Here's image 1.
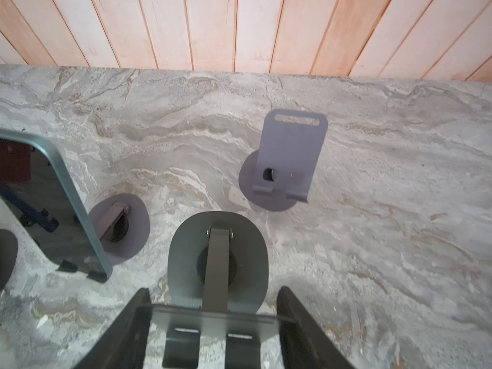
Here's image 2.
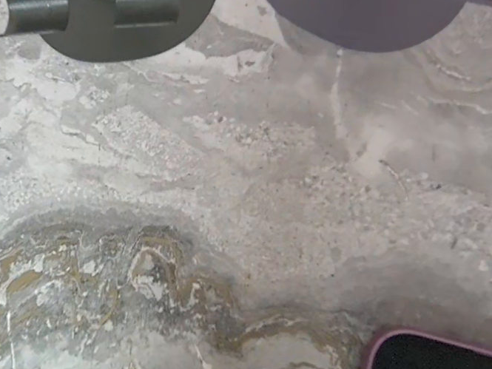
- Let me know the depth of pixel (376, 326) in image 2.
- roughly 7.1 in
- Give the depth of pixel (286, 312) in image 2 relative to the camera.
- roughly 7.1 in
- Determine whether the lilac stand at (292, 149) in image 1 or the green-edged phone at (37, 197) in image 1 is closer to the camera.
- the green-edged phone
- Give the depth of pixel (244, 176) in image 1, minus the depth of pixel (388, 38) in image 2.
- 3.5 in
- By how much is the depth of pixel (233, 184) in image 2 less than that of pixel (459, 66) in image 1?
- 7.1 in
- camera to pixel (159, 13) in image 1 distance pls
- roughly 11.5 in
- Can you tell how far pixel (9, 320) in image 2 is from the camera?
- roughly 7.0 in
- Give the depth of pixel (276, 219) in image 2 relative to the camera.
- roughly 7.3 in
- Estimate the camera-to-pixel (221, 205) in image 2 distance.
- roughly 7.3 in
